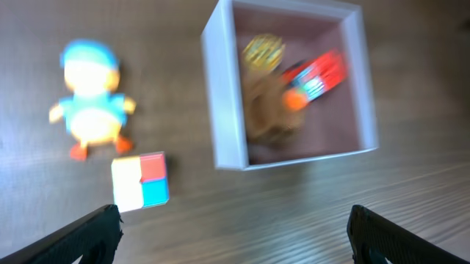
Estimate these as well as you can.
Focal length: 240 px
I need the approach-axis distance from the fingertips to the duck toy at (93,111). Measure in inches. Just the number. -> 5.8
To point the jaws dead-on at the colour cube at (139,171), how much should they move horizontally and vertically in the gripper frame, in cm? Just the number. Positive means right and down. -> (-9.7, 6.9)
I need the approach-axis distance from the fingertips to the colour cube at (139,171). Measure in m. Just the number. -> 0.129
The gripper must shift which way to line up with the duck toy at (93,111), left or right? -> left
